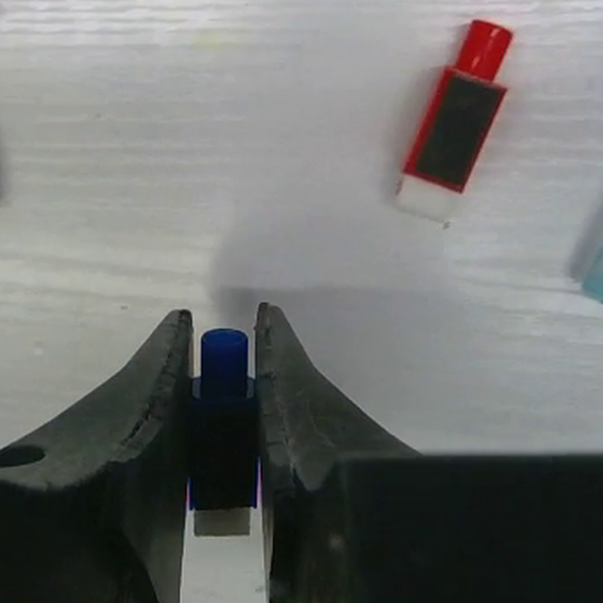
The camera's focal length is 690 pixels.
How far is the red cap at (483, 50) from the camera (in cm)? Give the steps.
True span ≈ 1.0 cm
Edge pixels: (474, 75), (494, 25)
Apparent span = √((494 − 474)² + (75 − 25)²) = 54 px
Depth = focal length × true span / apparent span = 690 × 1.0 / 54 = 12.8 cm
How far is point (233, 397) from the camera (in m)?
0.12
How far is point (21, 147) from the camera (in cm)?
16.4
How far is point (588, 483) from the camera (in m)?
0.03
